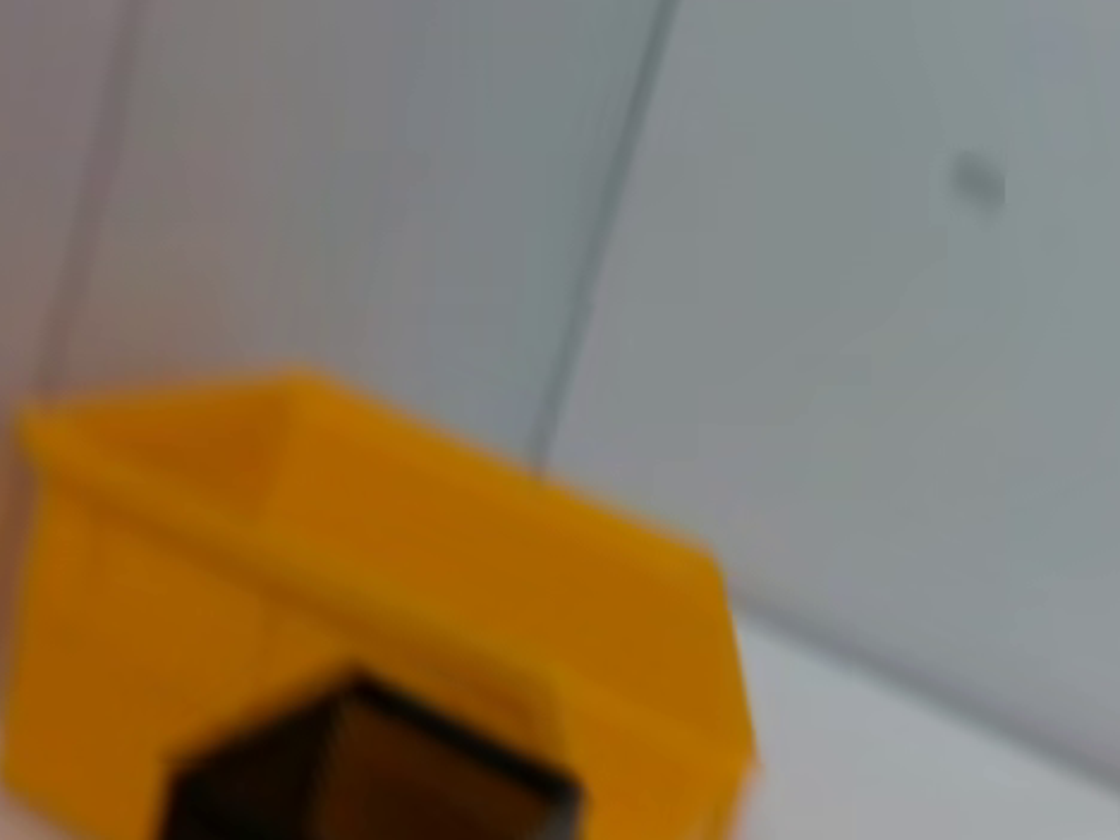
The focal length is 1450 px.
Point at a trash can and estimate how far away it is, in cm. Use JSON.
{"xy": [367, 589], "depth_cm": 40.4}
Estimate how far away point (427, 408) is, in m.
0.72
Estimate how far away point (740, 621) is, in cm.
79.8
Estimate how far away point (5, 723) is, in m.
0.45
